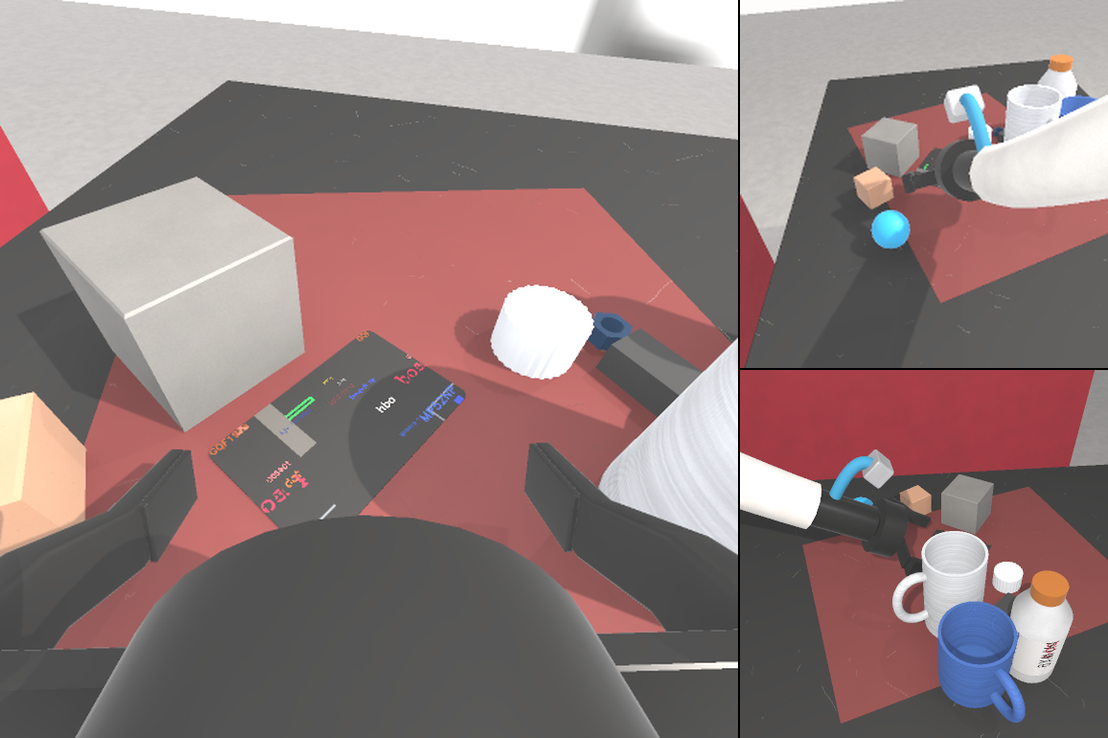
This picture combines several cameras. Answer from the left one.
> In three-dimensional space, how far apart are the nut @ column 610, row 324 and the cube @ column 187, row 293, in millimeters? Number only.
179
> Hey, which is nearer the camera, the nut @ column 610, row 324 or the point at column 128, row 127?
nut @ column 610, row 324
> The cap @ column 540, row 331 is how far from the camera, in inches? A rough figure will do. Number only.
6
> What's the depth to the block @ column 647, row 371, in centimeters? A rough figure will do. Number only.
16
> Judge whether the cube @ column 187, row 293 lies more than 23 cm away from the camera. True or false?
false
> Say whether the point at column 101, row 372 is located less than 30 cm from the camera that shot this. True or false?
true
